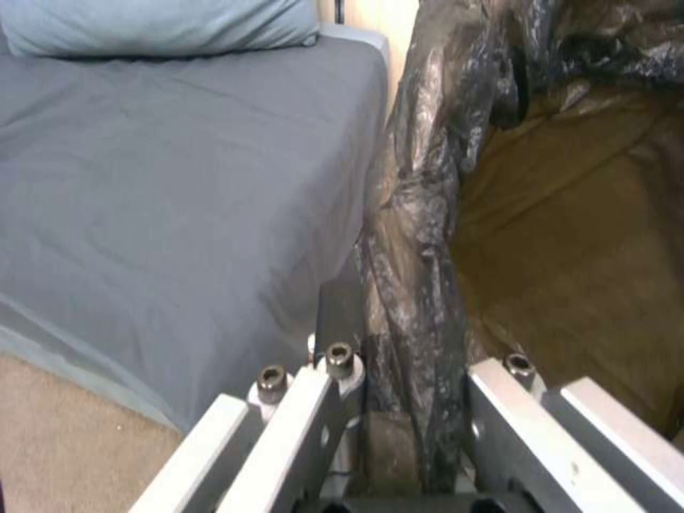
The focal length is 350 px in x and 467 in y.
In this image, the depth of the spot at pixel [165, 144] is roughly 52 cm.
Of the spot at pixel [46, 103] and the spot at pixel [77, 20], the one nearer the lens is the spot at pixel [46, 103].
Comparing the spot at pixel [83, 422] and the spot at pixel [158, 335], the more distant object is the spot at pixel [83, 422].
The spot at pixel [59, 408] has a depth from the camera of 61 cm.
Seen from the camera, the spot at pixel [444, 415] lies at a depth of 9 cm.
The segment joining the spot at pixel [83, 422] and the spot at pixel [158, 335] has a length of 41 cm.
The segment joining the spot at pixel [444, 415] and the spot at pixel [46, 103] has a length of 76 cm.
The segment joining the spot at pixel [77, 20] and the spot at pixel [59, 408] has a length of 56 cm.
